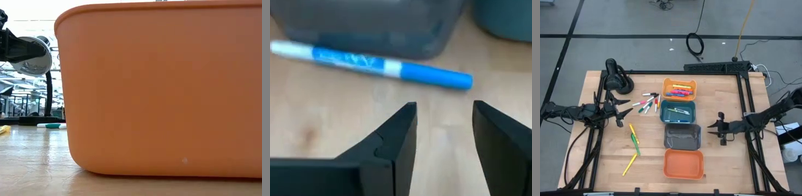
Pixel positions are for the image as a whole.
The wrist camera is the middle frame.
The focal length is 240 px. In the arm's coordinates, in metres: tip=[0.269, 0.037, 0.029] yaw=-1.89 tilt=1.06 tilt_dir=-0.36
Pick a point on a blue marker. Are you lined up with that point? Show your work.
Blue marker: at (371, 63)
Spot straight below the gripper: (431, 149)
Gap right in the picture ~ -0.042 m
Gap up in the picture ~ 0.054 m
Picture right, in the arm's axes = (cos(yaw), sin(yaw)) = (cos(-1.89), sin(-1.89)) = (-0.314, -0.949)
Picture up, in the arm's axes = (-sin(yaw), cos(yaw)) = (0.949, -0.314)
Move = gap right * picture right + gap up * picture up = -0.042 * (-0.314, -0.949) + 0.054 * (0.949, -0.314) = (0.064, 0.023) m
Target = tip + move = (0.269, 0.037) + (0.064, 0.023) = (0.333, 0.060) m
Distance to move = sqrt(0.064**2 + 0.023**2) = 0.068 m
Lined up (within 0.02 m)? 0.068 >= 0.02, so no
